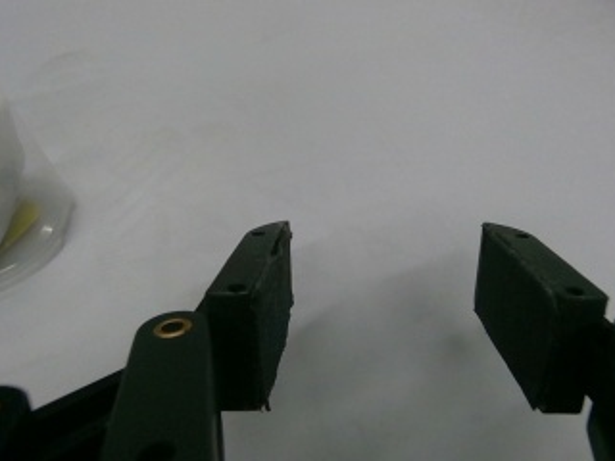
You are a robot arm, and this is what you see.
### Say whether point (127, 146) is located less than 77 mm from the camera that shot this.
no

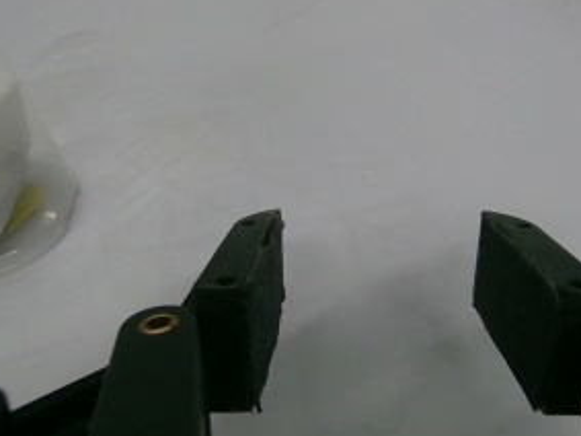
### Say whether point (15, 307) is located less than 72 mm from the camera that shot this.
no

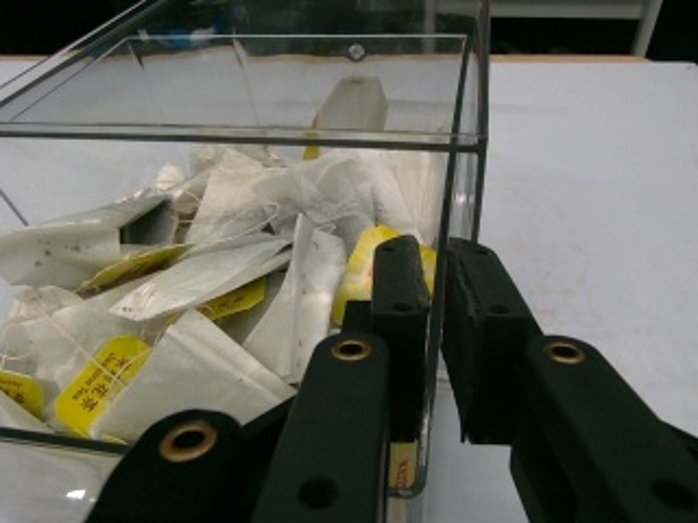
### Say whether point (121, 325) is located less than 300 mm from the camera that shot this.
yes

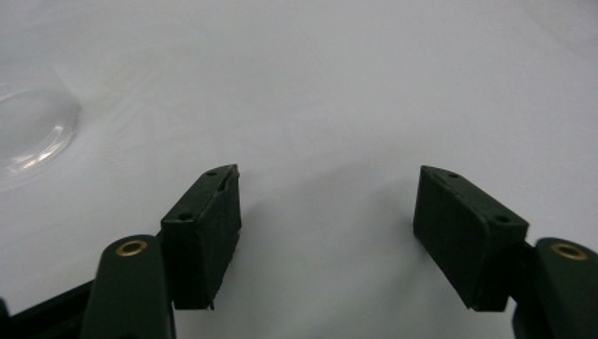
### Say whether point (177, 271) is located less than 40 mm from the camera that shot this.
no

